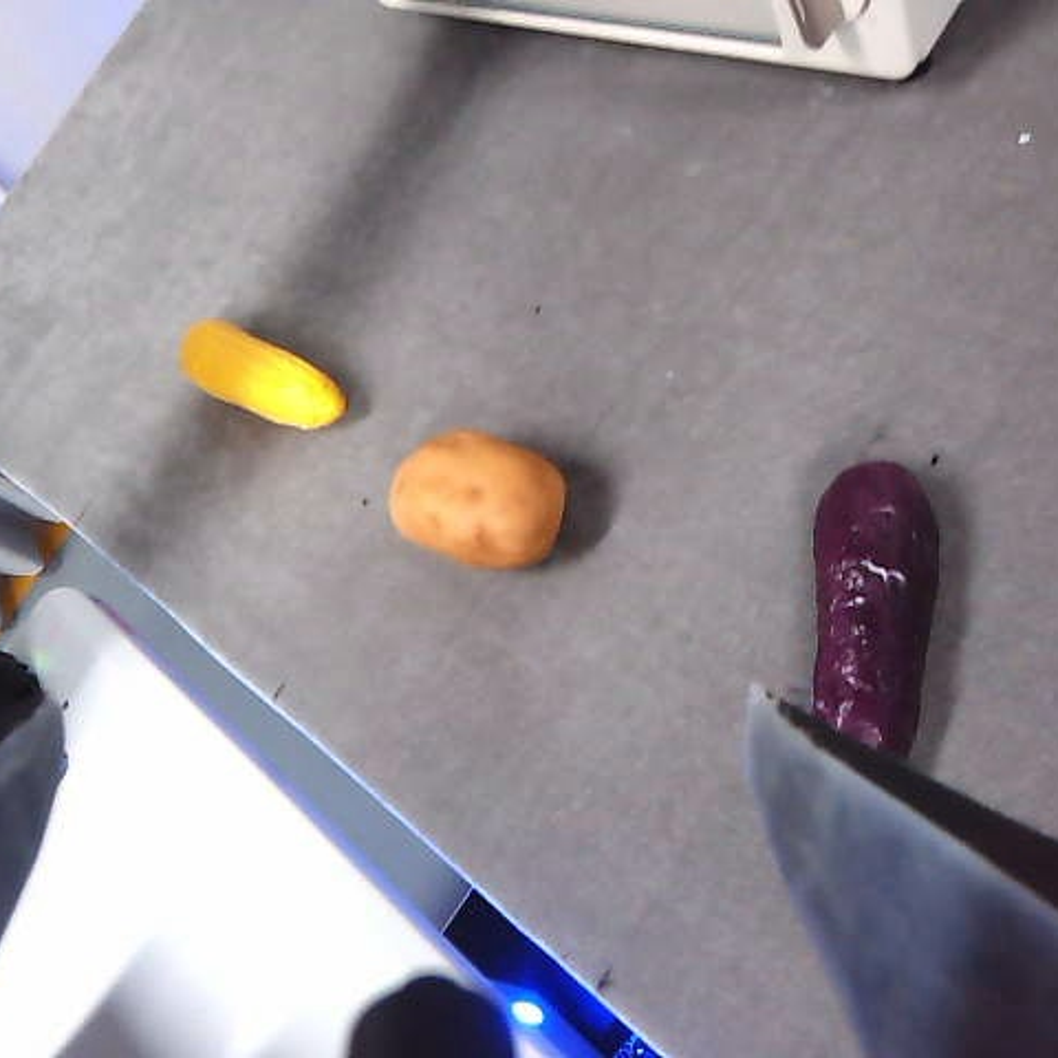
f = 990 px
- Splitting the image with a vertical line between the yellow vegetable at <256, 375> and the eggplant at <873, 523>, is the eggplant at <873, 523> in the left or right part?
- Right
- If the yellow vegetable at <256, 375> were pulled directly toward the eggplant at <873, 523>, would it move to the right or left in the image?
- Right
- If a sensor reports each object's distance from the lens in meters, which reading would be higher, the eggplant at <873, 523> or the yellow vegetable at <256, 375>?
- The yellow vegetable
